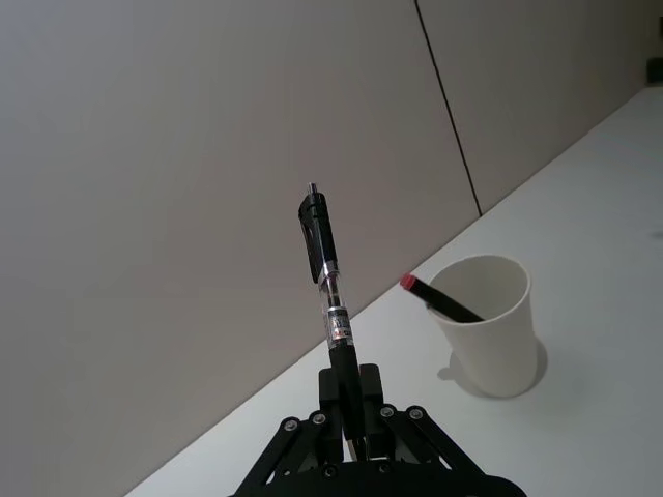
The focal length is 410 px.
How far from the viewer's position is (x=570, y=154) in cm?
66.1

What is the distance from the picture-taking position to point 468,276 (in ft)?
1.25

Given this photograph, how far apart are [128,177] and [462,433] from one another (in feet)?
1.31

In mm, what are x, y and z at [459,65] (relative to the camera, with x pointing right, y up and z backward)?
(169, 237, -541)

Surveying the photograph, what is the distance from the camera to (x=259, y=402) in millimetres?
506

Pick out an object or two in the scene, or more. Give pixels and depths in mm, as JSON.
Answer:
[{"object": "pen holder", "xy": [492, 335], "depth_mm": 317}, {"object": "black pen", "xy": [329, 281], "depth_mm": 181}]

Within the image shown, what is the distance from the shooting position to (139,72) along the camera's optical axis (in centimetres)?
38.3

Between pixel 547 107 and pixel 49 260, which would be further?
pixel 547 107

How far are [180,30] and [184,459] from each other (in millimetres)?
469

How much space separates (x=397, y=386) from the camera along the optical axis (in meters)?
0.44

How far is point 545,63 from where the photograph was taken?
0.61 meters

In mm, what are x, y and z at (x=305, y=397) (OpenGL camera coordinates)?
(-33, -182, -481)

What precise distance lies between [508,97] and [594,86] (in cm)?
19.5

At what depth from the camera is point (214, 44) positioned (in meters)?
0.41

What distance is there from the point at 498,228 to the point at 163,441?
52.0 centimetres

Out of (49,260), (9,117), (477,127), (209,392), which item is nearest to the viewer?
(9,117)

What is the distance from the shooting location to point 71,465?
43.7cm
